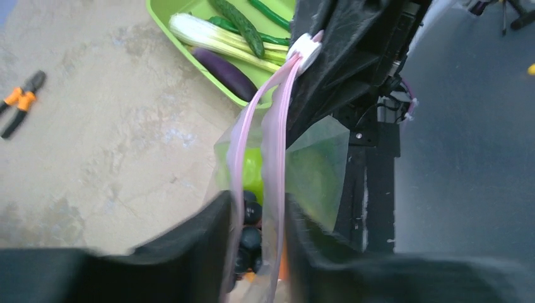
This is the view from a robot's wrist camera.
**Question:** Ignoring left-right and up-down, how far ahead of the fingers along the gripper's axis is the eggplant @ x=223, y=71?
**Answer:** Estimated 357 millimeters.

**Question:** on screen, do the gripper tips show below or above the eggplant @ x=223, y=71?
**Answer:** The gripper tips appear below the eggplant @ x=223, y=71 in the camera image.

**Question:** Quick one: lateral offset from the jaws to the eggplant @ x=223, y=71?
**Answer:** I'd say 78 millimeters to the left.

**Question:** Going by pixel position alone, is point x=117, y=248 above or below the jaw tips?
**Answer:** In the frame, point x=117, y=248 is below the jaw tips.

